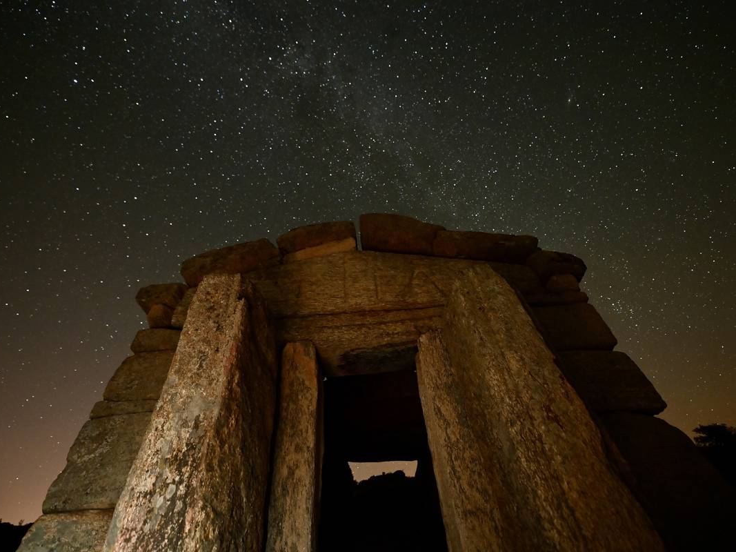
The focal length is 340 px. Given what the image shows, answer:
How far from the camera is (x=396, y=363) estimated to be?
93.6 inches

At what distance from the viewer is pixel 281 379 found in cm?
205

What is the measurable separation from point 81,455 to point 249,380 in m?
1.20

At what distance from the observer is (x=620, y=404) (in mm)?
2123

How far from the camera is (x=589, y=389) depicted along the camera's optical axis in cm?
216

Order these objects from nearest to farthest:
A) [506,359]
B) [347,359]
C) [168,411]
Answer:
1. [168,411]
2. [506,359]
3. [347,359]

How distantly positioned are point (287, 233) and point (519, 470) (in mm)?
2147

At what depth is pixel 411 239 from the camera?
272 cm

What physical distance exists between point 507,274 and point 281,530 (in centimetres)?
226

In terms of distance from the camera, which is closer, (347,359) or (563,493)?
(563,493)

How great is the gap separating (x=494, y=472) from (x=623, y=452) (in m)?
0.87

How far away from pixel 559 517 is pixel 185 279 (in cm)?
272

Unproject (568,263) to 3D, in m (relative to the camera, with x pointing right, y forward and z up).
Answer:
(1.67, 2.84, 0.10)

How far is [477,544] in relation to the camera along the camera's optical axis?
1486mm

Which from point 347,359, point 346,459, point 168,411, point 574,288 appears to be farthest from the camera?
point 346,459

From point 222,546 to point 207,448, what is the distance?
1.00ft

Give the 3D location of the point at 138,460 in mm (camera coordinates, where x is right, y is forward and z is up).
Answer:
(-825, 1244, -665)

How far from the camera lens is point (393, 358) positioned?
2.33m

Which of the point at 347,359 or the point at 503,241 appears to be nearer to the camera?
the point at 347,359

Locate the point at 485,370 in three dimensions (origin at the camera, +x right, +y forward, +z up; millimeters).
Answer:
(588, 1702, -474)

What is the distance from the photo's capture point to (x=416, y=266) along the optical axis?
258 centimetres

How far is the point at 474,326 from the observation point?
6.13 feet

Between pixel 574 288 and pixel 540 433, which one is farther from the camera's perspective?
pixel 574 288
